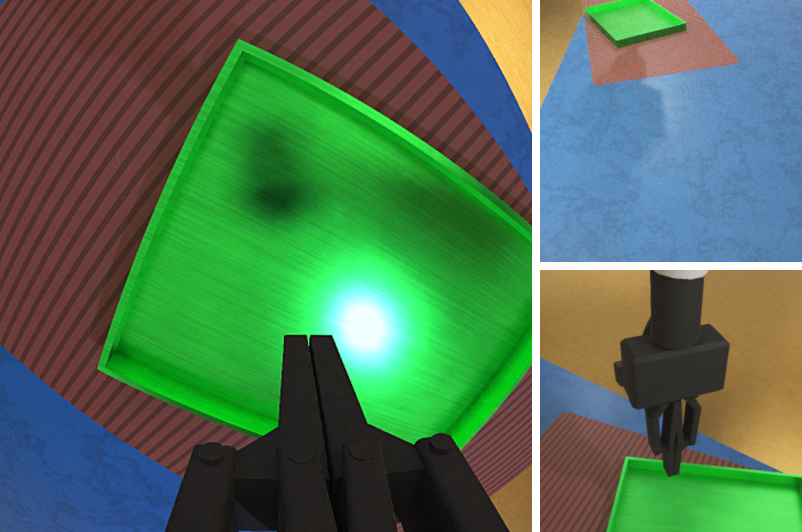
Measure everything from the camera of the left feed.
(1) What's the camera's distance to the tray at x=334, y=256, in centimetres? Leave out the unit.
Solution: 20.9
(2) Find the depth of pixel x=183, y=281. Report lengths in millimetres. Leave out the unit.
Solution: 214
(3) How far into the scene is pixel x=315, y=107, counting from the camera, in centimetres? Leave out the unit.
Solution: 18.2
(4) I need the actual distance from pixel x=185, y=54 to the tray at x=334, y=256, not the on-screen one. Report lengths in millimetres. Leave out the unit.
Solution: 142
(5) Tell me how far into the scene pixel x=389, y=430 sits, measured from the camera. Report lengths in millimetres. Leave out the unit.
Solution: 253
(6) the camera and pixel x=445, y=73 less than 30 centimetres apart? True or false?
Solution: true
